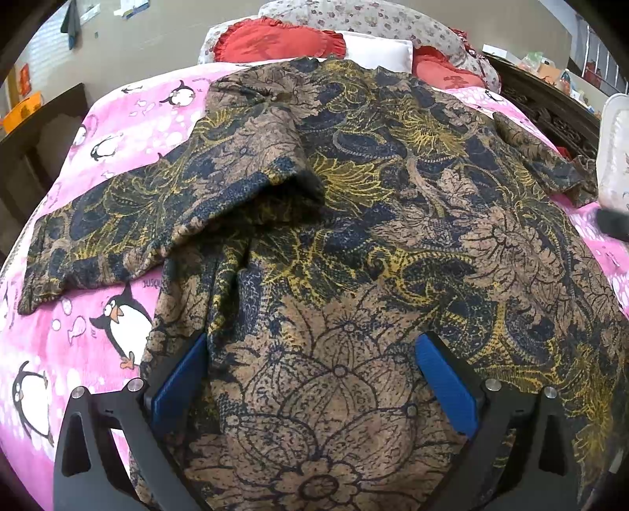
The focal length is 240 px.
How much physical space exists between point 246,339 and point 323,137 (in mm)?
190

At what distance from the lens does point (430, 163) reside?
192mm

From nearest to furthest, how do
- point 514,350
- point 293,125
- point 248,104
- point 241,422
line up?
point 241,422 → point 514,350 → point 293,125 → point 248,104

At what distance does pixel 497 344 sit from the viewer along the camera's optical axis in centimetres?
9.7

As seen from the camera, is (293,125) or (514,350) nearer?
(514,350)

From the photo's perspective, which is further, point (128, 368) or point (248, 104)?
point (248, 104)

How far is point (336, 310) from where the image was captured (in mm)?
108

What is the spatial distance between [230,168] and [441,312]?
14.4cm

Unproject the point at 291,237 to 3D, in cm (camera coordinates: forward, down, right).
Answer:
(12.7, -1.4, -1.2)

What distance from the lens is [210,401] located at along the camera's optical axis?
0.266 ft

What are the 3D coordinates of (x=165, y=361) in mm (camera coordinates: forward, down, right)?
(76, 38, -58)

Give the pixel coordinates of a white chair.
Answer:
(617, 157)

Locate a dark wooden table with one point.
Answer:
(35, 130)

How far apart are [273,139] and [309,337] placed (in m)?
0.107

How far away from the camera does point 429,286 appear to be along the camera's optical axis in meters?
0.115

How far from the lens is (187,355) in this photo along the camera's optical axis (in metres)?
0.082

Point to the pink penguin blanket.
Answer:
(118, 118)

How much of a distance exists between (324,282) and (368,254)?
2.6 centimetres

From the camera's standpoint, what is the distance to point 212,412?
7.8cm

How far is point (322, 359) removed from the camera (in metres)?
0.092
